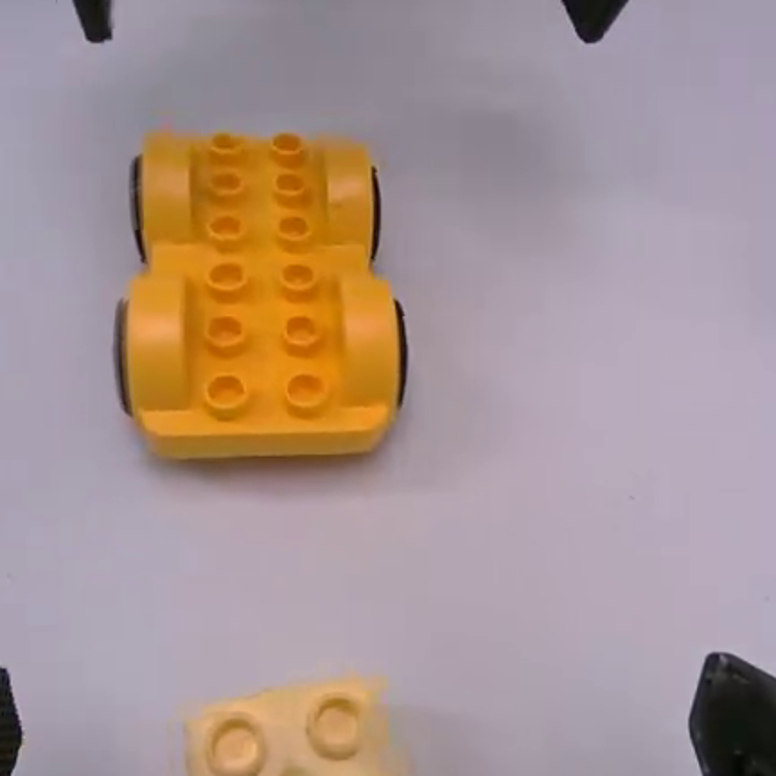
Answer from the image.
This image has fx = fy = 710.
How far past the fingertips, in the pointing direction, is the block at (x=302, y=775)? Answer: approx. 0.2 in
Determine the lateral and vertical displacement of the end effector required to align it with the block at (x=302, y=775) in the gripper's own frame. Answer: left: 0.3 in, down: 0.9 in
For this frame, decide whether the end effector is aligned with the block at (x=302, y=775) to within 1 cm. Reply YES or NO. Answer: NO
